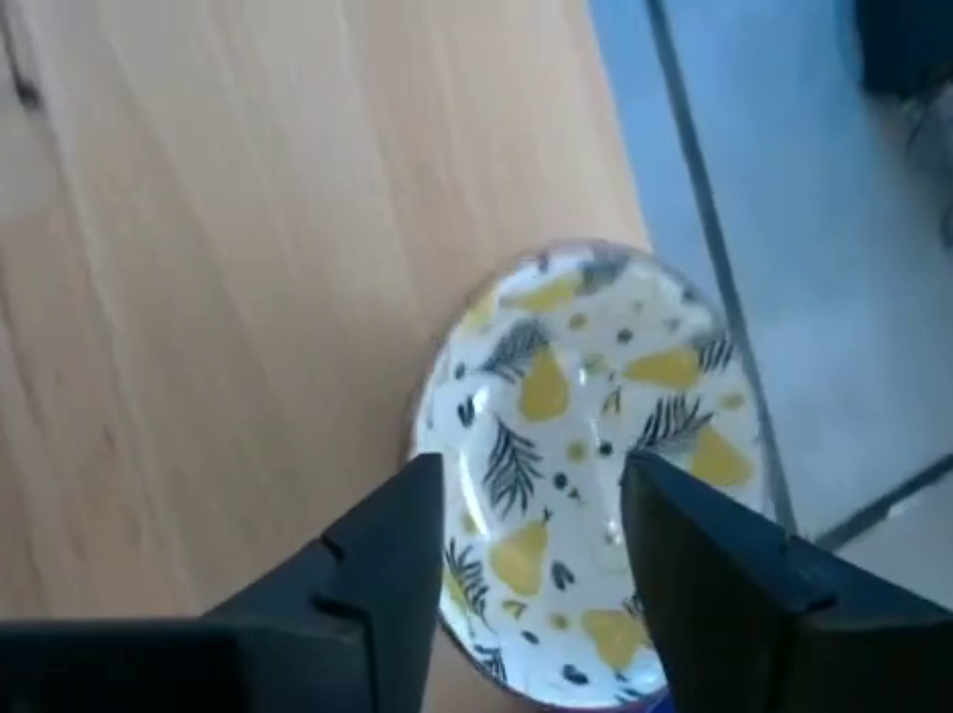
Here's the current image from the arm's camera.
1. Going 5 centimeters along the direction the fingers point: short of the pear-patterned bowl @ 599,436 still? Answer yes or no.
yes
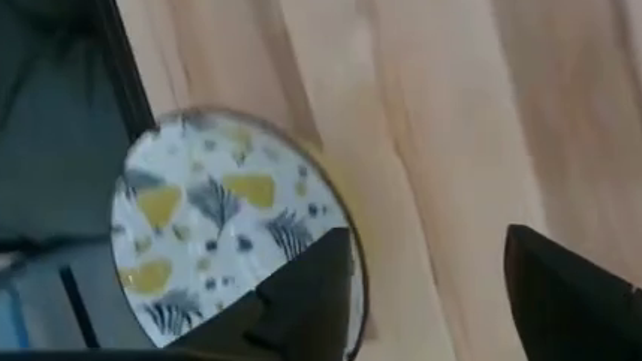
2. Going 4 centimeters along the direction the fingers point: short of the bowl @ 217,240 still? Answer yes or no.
yes
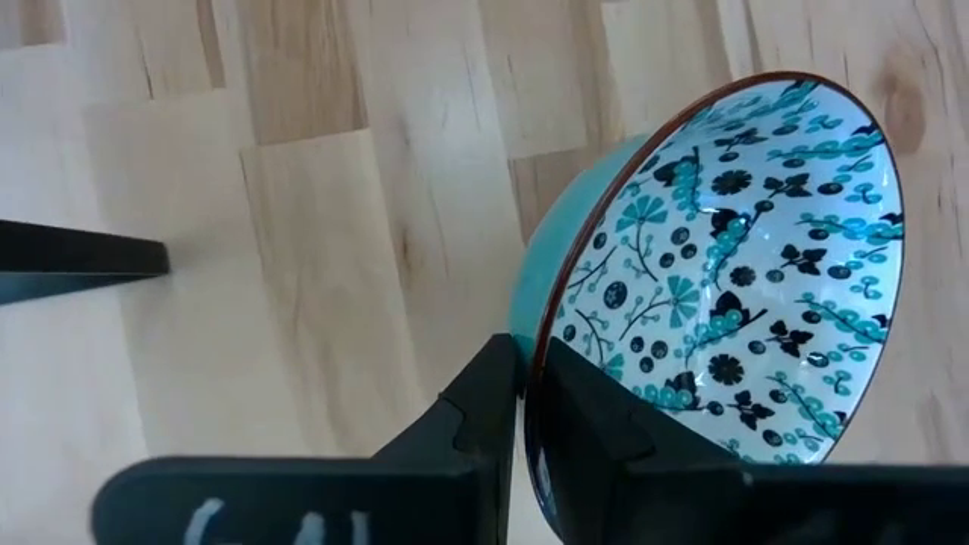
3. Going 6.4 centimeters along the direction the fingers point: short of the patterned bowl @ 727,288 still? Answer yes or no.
no
